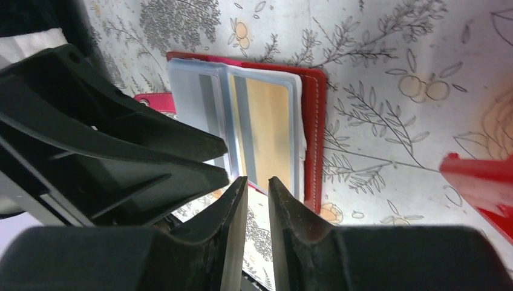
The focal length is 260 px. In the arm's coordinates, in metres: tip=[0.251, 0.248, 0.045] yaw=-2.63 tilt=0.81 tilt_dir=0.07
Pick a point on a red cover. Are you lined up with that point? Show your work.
Red cover: pixel (312, 76)
Going straight down, the gripper lands at: (292, 157)
Gap right in the picture ≈ 0.006 m
Gap up in the picture ≈ 0.053 m
Picture right, in the arm's axes = (cos(yaw), sin(yaw)) = (cos(-2.63), sin(-2.63)) = (-0.872, -0.490)
Picture up, in the arm's axes = (-sin(yaw), cos(yaw)) = (0.490, -0.872)
Move = gap right × picture right + gap up × picture up = 0.006 × (-0.872, -0.490) + 0.053 × (0.490, -0.872) = (0.021, -0.049) m
Goal = tip + move = (0.251, 0.248) + (0.021, -0.049) = (0.272, 0.199) m
Distance to move = √(0.021² + (-0.049)²) = 0.053 m
Lined up (within 0.02 m)? 0.053 ≥ 0.02, so no
